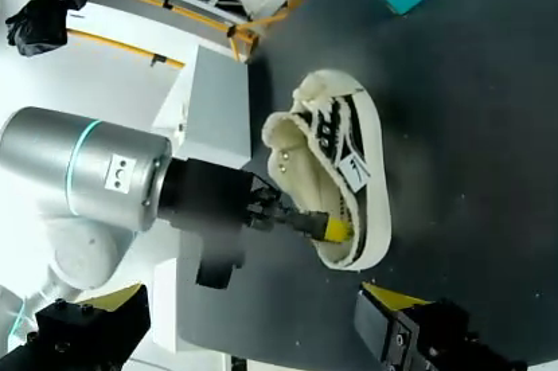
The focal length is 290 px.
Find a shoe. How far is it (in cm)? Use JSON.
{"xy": [326, 160], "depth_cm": 26.4}
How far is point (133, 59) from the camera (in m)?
1.852
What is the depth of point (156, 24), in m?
1.872
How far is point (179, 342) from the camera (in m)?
1.143
